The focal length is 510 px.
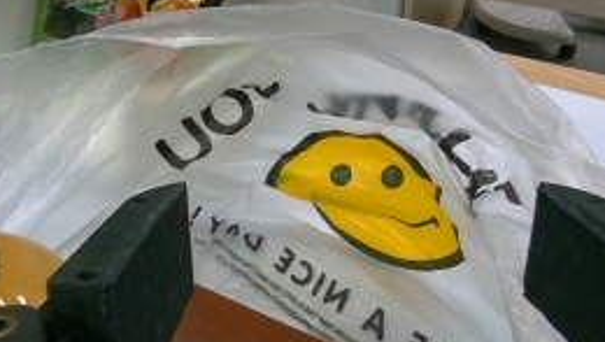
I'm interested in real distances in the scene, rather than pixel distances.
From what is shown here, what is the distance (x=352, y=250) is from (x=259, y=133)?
82 millimetres

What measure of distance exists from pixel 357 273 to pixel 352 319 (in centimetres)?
2.8

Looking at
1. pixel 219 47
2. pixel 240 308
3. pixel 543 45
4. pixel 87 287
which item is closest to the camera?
pixel 87 287

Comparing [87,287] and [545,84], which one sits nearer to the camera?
[87,287]

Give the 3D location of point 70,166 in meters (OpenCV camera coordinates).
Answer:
(-0.100, -0.002, 0.220)

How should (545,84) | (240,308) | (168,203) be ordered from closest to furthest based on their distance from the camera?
(168,203)
(240,308)
(545,84)

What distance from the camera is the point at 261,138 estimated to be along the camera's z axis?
262 mm

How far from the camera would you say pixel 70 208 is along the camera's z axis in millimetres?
222

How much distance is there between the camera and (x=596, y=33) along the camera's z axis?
1.915 meters

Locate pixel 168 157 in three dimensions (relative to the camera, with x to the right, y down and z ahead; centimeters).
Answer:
(-6.3, -0.6, 24.0)

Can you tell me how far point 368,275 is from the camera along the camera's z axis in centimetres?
26.5

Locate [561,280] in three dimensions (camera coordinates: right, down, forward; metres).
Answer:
(0.047, 0.020, 0.090)

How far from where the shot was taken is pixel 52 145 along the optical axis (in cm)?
22.1

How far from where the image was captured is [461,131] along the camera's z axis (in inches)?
7.43

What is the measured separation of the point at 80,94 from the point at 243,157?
3.27 inches

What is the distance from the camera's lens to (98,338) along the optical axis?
0.066 meters

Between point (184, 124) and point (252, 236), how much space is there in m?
0.082

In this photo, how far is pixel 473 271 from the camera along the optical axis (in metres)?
0.250

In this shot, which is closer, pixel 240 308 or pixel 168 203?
pixel 168 203

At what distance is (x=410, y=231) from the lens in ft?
0.838

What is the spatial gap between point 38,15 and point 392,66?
418 millimetres

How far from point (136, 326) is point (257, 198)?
8.29 inches

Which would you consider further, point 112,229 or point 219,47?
point 219,47
